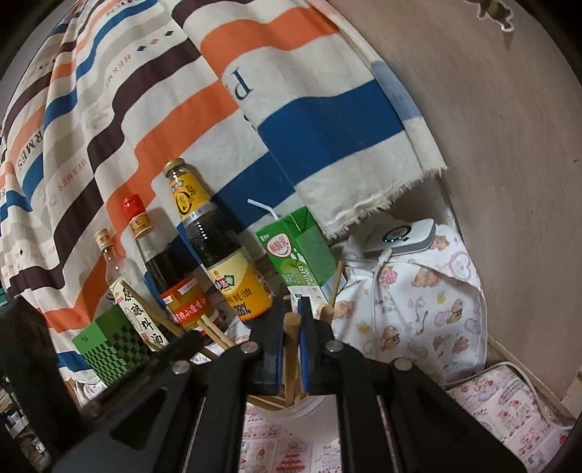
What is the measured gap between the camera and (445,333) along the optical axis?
24.3 centimetres

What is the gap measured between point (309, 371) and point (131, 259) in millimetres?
368

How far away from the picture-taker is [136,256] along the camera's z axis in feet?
1.000

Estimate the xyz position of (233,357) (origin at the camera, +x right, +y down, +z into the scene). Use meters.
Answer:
(-0.020, 0.041, 0.072)

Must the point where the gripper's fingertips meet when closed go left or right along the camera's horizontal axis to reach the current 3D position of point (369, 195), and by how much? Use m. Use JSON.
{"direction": "right", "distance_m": 0.065}

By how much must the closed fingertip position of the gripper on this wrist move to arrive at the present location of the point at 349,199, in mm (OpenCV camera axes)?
(48, -74, 45)

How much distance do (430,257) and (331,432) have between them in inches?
9.16

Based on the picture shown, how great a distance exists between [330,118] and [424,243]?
0.163 meters

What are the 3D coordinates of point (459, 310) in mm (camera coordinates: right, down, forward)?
(238, 91, 236)

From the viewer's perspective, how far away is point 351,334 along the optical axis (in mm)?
245

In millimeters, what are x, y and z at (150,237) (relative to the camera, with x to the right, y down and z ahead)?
(-205, -12, 281)

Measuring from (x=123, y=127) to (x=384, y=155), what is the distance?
372 millimetres

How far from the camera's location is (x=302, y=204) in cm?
27.9

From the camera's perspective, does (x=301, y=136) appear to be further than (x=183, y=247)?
No

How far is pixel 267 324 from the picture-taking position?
0.097 m

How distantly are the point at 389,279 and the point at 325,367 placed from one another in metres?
0.181

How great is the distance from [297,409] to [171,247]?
27.3cm

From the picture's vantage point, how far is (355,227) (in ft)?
1.054

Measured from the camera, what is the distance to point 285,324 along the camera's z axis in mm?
95

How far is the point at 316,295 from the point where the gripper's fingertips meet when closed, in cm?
12.3

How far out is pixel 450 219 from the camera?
0.221 meters

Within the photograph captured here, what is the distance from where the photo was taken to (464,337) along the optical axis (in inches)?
9.42

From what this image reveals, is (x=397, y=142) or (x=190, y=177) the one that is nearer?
(x=397, y=142)

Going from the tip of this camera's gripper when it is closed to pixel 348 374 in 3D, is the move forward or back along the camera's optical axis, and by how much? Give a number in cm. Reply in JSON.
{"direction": "back", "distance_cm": 6.7}

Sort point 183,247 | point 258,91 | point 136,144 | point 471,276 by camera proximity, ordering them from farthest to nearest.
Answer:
point 183,247
point 136,144
point 471,276
point 258,91

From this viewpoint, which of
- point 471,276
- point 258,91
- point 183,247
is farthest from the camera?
point 183,247
